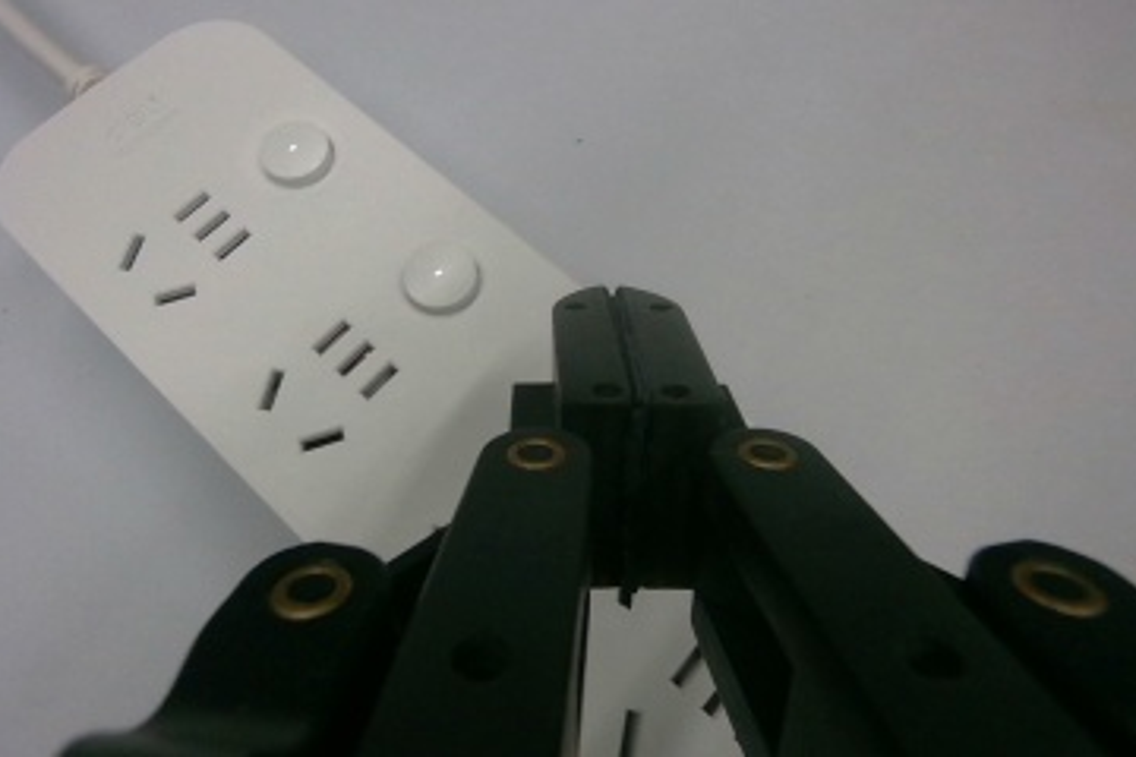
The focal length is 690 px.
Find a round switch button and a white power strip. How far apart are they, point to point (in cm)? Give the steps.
Round switch button: at (291, 149), depth ~ 13.8 cm
White power strip: at (310, 291), depth ~ 13.0 cm
Difference across the image ~ 3.1 cm
Depth difference = 13.8 - 13.0 = 0.8 cm
Straight-line distance = sqrt(difference across the image**2 + depth difference**2) = sqrt(3.1**2 + 0.8**2) = 3.2 cm
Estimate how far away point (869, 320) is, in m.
0.164
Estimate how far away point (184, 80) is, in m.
0.146
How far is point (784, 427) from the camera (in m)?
0.155
